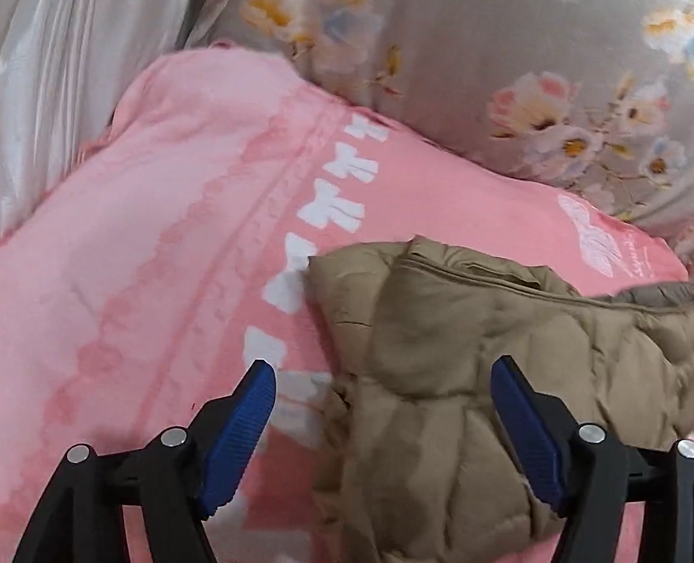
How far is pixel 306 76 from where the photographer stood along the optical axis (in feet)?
2.333

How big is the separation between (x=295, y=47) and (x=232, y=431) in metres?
0.781

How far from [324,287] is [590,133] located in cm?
75.2

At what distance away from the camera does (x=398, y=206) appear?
0.578 m

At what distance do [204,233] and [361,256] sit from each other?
0.182 metres

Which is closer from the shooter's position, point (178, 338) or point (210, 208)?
point (178, 338)

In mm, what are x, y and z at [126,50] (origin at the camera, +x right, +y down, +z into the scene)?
(-357, -350, 412)

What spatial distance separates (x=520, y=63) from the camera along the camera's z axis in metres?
0.564

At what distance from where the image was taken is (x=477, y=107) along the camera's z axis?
67.1 centimetres

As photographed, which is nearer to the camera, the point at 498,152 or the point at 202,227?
the point at 202,227

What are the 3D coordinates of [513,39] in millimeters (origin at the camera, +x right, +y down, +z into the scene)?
(307, -461, 531)

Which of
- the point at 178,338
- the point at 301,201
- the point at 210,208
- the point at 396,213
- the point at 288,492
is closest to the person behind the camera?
the point at 288,492

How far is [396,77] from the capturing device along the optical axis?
671mm

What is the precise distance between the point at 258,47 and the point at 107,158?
0.421 metres

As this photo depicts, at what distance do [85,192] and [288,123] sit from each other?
344 millimetres

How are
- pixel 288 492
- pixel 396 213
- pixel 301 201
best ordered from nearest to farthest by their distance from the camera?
pixel 288 492 → pixel 301 201 → pixel 396 213

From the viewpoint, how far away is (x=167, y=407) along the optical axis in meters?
0.248

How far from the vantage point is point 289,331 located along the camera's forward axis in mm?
343

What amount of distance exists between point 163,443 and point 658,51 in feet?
3.181

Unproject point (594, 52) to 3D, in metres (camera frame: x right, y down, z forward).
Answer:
(0.489, -0.460, 0.501)

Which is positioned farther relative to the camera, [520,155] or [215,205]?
[520,155]

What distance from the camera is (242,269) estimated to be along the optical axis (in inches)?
14.79

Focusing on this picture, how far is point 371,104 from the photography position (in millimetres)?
743
